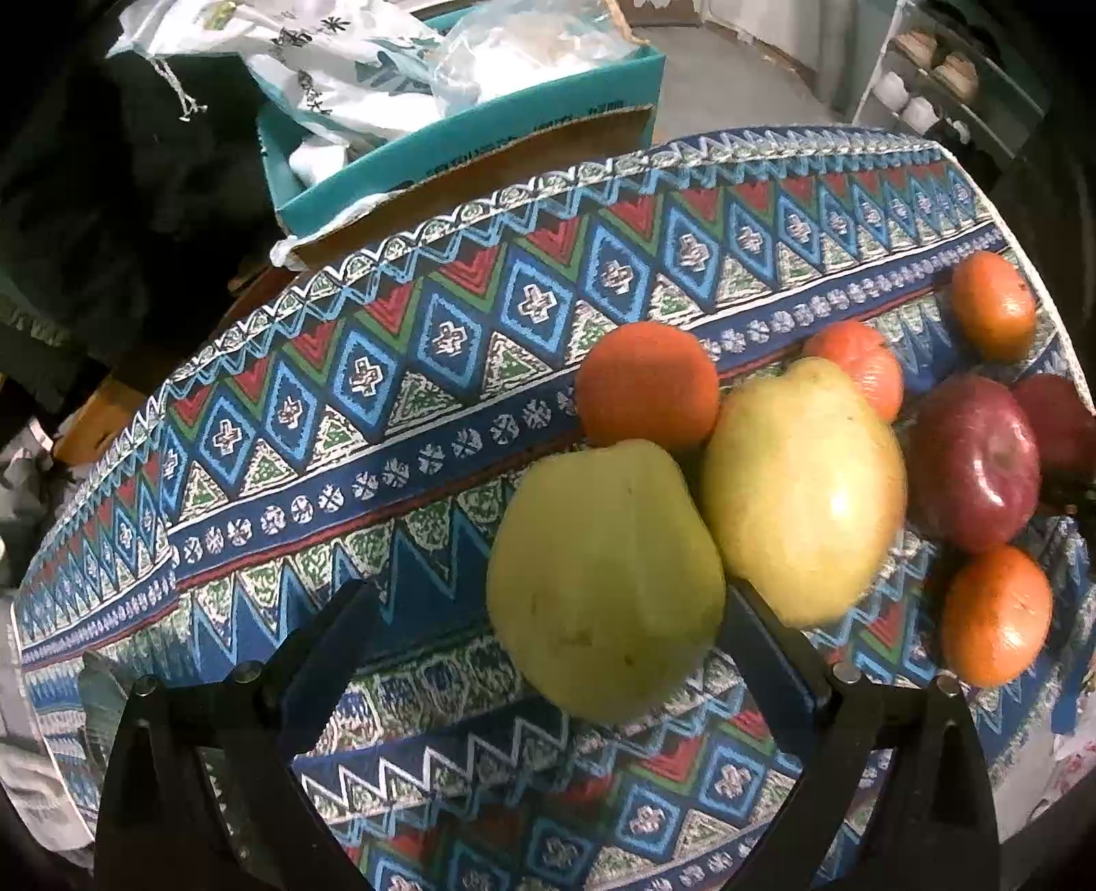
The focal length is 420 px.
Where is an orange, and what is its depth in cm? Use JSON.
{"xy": [649, 382], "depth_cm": 11.2}
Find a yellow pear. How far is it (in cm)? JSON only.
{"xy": [805, 471], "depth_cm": 8.9}
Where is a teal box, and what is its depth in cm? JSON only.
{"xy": [454, 140], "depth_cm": 23.3}
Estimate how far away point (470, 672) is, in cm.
13.1
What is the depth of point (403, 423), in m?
0.150
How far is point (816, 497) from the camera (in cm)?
8.7
